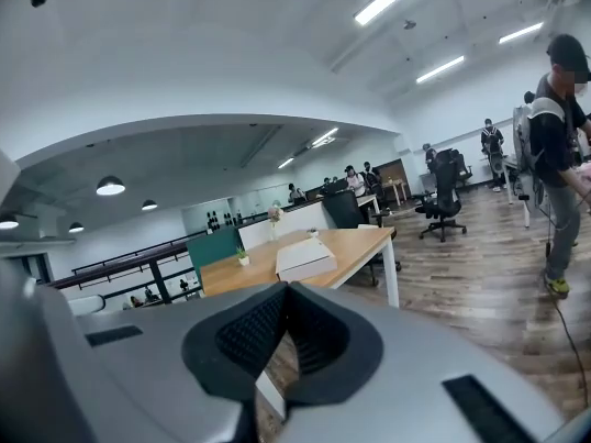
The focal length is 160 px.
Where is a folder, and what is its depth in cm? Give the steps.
Position in the image: (304, 256)
Edge pixels: (276, 269), (330, 251)
Size in the image = sqrt((330 - 276)^2 + (269 - 251)^2) = 57 px
True size ≈ 23.7 cm
Depth = focal length * true size / size in the image = 160 * 23.7 / 57 = 66.5 cm
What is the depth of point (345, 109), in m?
2.843
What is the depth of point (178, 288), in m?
4.696
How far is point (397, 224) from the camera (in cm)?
307.6
